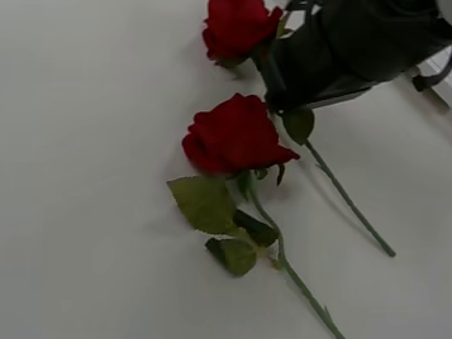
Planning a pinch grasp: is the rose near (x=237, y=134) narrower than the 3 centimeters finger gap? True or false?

False.

